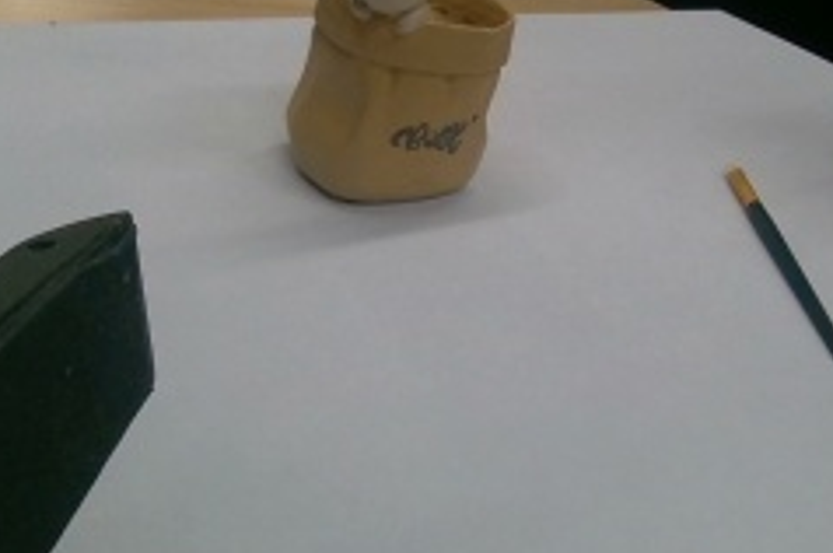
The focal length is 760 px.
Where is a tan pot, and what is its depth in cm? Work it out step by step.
Position in the image: (390, 99)
Edges: (307, 65), (486, 113)
Span in pixels = √((486 − 307)² + (113 − 65)²) = 185 px
Real span ≈ 7.3 cm
Distance from the camera = focal length × real span / span in pixels = 760 × 7.3 / 185 = 30.0 cm
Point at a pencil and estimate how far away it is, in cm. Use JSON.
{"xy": [768, 229], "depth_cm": 35.6}
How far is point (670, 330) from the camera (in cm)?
28.2
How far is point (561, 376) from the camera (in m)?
0.248
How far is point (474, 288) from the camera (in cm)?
27.7
